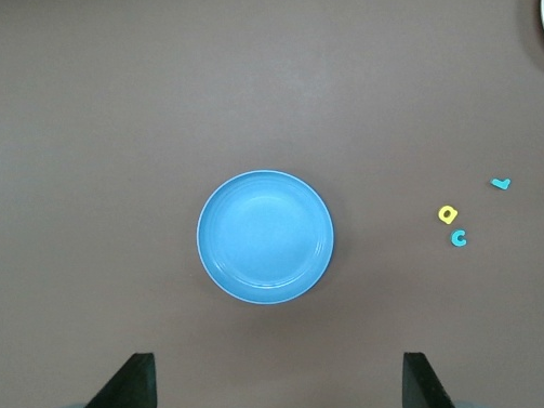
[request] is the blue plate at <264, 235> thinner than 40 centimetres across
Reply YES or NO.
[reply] YES.
